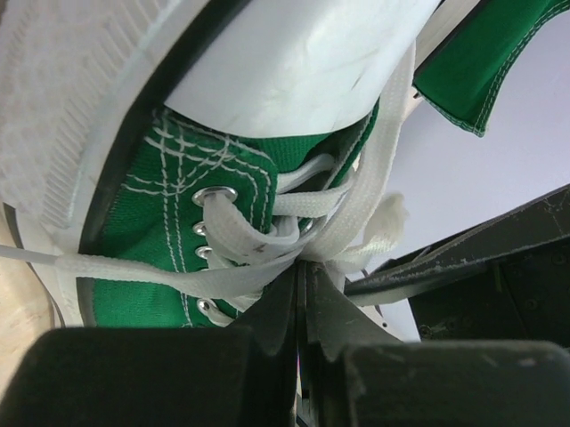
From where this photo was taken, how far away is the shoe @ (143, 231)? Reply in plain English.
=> Roughly 0.088 m.
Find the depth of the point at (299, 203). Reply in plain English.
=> Somewhere near 0.102 m.
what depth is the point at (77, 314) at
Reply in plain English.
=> Approximately 0.115 m.
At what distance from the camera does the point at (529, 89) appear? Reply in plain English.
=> Somewhere near 0.568 m.
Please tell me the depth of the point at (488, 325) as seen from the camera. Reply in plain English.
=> Looks like 0.171 m.
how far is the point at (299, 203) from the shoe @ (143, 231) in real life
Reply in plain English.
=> They're about 0.039 m apart.
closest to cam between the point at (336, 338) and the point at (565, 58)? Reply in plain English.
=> Going with the point at (336, 338).
